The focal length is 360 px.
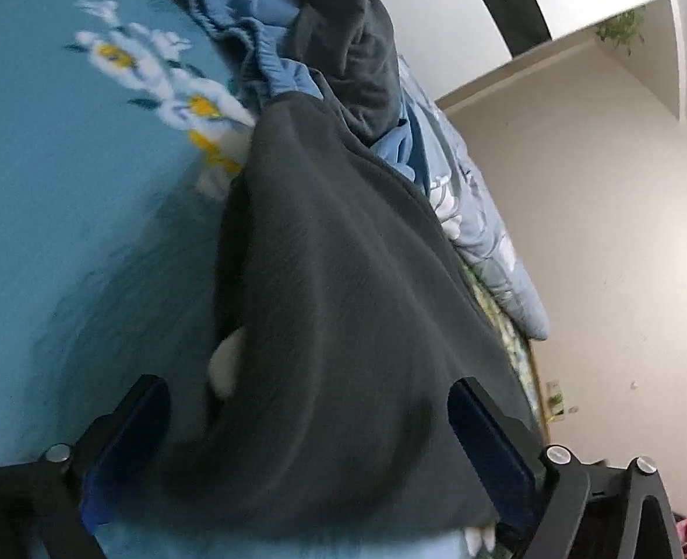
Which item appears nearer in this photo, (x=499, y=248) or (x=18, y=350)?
(x=18, y=350)

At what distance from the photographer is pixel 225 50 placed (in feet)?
0.744

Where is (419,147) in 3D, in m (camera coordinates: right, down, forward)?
(0.086, -0.145, 0.373)

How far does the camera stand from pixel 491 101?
2702 millimetres

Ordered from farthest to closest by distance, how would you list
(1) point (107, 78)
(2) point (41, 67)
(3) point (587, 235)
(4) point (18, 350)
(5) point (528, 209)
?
(5) point (528, 209)
(3) point (587, 235)
(1) point (107, 78)
(2) point (41, 67)
(4) point (18, 350)

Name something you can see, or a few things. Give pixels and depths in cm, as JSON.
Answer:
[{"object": "dark grey garment", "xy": [328, 273], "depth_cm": 11.1}]

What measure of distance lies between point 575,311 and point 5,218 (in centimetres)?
234.1

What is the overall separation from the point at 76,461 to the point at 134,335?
57 millimetres

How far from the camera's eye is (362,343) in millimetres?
111

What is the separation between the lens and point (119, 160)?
0.408ft

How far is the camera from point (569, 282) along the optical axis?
6.309ft

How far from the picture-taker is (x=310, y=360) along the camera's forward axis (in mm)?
90

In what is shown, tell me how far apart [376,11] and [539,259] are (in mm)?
2188

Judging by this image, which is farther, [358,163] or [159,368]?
[358,163]

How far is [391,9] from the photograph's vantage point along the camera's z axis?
1.220 meters

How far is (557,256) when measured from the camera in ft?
6.605

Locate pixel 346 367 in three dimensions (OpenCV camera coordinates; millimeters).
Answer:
(1, 26, 105)

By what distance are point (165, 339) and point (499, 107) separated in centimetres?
324.9
